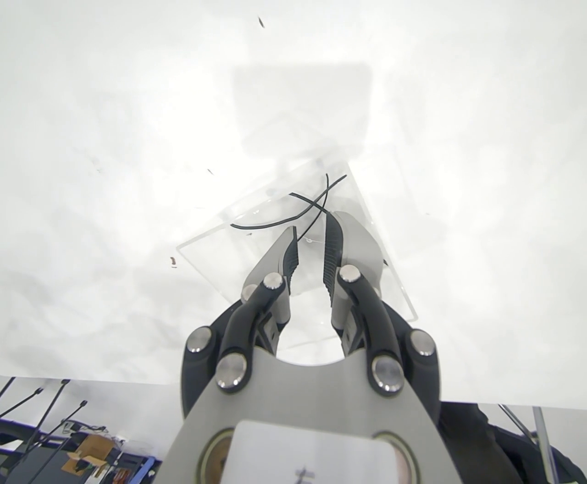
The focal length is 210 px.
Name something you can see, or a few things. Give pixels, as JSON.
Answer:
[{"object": "clear plate", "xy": [229, 248]}]

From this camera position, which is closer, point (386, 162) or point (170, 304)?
point (386, 162)

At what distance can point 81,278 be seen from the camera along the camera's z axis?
19.4 centimetres

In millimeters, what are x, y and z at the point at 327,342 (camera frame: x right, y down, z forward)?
(16, 115, 202)

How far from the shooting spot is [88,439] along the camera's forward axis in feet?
9.027

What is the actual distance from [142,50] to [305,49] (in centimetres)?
8.0

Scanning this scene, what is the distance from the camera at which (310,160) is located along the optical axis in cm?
11.6

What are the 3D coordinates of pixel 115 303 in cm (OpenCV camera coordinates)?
(-19.9, 7.9, 20.8)

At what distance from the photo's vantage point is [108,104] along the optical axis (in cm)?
11.3

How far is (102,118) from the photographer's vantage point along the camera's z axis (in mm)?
118

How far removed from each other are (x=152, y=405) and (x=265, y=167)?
3.229 meters

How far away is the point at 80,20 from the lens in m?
0.096

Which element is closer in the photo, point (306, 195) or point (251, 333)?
point (251, 333)

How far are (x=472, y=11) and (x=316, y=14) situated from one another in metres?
0.062

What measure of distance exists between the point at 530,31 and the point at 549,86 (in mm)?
24

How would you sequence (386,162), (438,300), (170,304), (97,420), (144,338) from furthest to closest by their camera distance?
(97,420), (144,338), (170,304), (438,300), (386,162)

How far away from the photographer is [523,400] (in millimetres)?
210

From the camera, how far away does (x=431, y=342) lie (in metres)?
0.069
